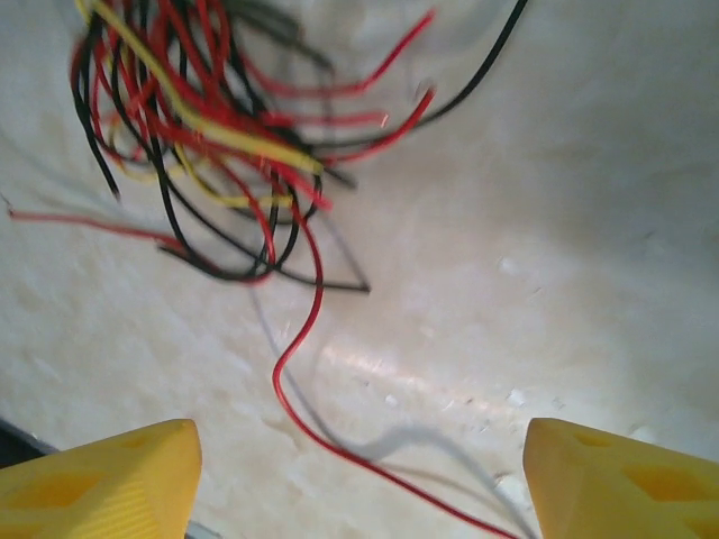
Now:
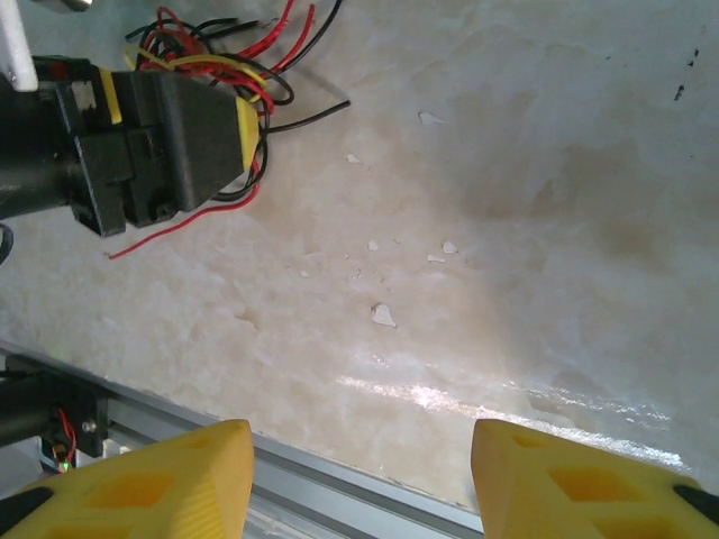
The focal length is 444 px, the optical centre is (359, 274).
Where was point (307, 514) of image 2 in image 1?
out of view
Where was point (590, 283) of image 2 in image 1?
out of view
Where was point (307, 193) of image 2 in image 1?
[417, 292]
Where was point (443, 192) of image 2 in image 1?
[654, 360]
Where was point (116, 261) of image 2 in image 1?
[61, 287]
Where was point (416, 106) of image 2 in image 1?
[642, 222]
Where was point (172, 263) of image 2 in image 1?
[161, 319]
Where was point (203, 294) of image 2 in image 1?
[212, 377]
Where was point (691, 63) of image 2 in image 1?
out of view
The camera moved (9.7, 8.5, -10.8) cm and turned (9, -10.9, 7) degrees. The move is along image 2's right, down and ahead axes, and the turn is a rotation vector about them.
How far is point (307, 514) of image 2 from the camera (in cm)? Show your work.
Same point in image 1: out of view, so can't triangulate
Estimated depth ~ 30.3 cm
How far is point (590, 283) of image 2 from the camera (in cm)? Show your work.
Same point in image 1: out of view, so can't triangulate
Estimated depth ~ 20.7 cm
